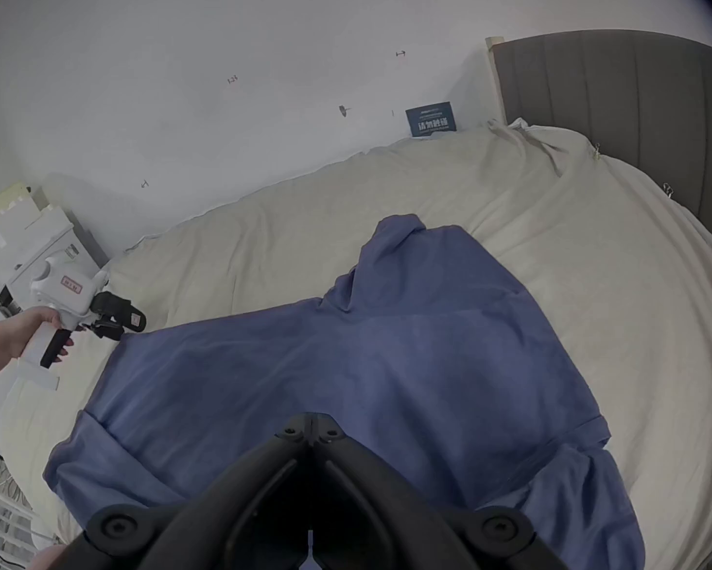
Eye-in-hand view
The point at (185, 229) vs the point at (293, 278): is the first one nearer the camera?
No.
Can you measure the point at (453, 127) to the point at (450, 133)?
About 15.4 centimetres.
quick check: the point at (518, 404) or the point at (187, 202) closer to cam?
The point at (518, 404).
